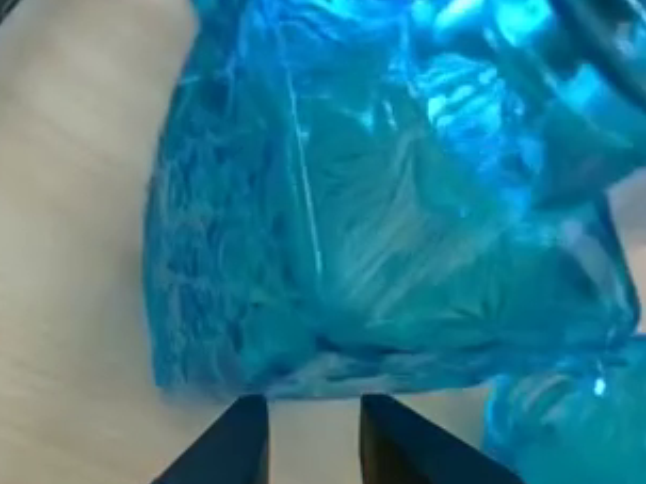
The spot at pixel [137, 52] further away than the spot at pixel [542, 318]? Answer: Yes
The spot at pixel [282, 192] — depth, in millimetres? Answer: ~115 mm
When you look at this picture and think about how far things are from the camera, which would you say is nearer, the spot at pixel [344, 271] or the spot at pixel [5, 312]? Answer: The spot at pixel [344, 271]
